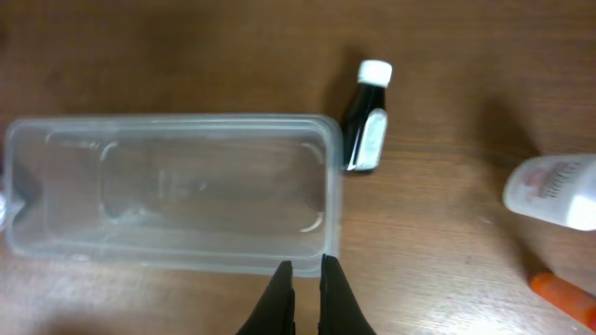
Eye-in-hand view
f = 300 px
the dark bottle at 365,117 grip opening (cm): 4
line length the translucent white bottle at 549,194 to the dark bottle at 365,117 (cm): 17
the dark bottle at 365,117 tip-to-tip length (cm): 12
